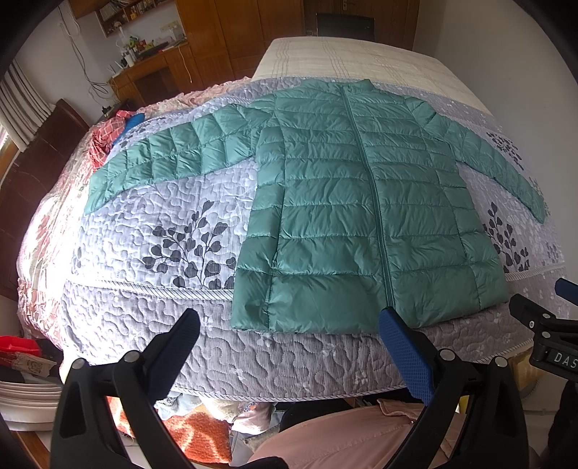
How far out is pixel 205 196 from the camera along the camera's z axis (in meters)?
0.399

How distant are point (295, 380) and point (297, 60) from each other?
968mm

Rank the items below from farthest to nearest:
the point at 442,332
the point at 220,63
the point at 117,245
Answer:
the point at 220,63, the point at 117,245, the point at 442,332

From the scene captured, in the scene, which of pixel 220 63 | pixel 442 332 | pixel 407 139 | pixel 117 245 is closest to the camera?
pixel 442 332

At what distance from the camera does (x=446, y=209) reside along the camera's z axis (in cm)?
30.8

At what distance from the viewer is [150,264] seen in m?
0.325

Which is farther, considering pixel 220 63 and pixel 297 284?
pixel 220 63

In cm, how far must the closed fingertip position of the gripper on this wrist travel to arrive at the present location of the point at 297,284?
14.4

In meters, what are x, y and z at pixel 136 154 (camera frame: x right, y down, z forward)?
(-0.322, -0.194, 0.359)

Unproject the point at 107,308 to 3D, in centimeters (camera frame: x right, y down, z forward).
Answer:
(-31.4, 10.8, 27.9)

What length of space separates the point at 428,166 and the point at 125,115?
153.5 centimetres

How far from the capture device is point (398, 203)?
12.58 inches

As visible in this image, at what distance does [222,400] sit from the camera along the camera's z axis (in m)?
0.276

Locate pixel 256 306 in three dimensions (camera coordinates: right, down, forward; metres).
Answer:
(-0.039, 0.073, 0.263)

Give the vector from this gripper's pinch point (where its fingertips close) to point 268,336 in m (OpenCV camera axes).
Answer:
(-0.027, 0.088, 0.155)

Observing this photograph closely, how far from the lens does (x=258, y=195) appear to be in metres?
0.352

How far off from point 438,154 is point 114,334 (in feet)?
2.295

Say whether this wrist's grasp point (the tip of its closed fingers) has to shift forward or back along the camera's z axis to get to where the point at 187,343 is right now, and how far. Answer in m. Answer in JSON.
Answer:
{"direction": "back", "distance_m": 0.039}

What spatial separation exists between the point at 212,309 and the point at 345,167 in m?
0.307

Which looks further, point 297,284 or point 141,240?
point 141,240

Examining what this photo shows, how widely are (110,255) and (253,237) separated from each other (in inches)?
10.80

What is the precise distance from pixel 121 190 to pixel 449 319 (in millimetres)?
610

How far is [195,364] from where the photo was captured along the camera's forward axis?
274 mm

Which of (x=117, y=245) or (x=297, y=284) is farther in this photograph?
(x=117, y=245)

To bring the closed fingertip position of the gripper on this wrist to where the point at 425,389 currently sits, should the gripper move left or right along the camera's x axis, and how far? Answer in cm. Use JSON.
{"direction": "right", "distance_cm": 5.1}

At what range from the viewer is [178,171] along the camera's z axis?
0.379 m

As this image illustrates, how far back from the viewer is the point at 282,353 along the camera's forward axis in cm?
27.5
